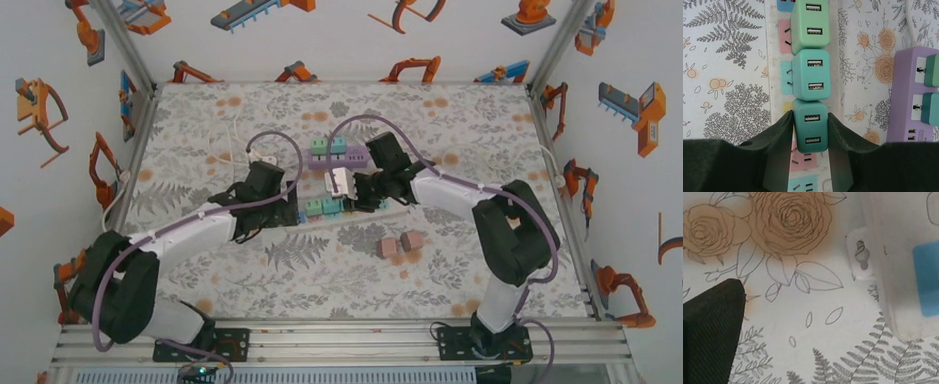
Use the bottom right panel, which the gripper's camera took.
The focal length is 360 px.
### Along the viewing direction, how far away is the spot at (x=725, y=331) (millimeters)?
About 131 mm

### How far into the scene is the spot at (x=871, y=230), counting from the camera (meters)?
About 0.161 m

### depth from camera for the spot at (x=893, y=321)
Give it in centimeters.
About 16.3 cm

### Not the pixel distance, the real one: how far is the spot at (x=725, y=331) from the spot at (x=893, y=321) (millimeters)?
About 75 mm

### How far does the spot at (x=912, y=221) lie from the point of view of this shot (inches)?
About 5.7 in

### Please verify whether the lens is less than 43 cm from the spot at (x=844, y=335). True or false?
True

